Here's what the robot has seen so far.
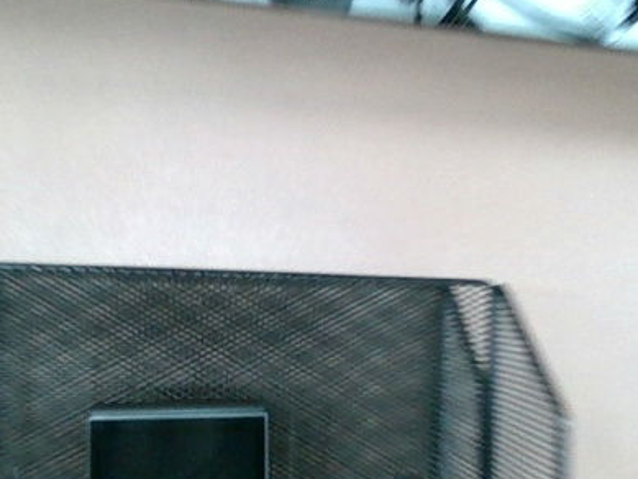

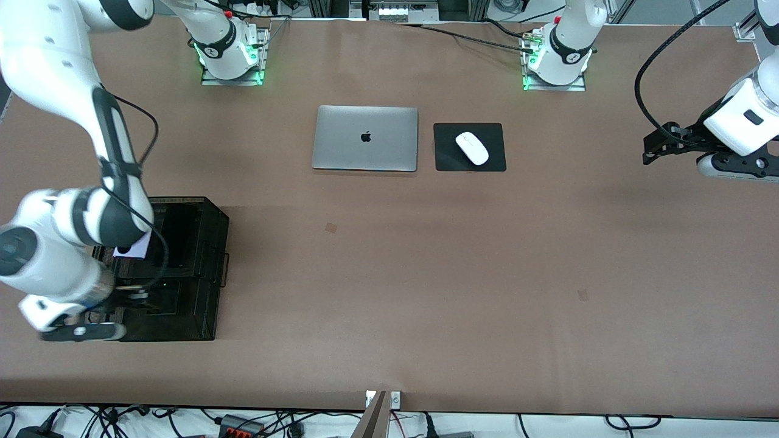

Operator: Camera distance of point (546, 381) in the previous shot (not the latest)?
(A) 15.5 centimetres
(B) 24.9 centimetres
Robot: B
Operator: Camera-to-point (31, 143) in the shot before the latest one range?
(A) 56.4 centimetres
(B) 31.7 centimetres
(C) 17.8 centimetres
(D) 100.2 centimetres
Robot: B
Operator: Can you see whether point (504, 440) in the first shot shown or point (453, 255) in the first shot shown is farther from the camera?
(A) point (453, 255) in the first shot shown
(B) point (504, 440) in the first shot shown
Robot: A
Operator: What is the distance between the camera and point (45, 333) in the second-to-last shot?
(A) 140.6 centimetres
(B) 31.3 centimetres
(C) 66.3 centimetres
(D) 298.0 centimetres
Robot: B
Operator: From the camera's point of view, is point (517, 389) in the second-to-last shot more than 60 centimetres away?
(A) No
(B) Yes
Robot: A
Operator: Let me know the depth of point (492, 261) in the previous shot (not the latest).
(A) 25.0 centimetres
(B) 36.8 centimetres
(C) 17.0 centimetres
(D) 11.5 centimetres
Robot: B
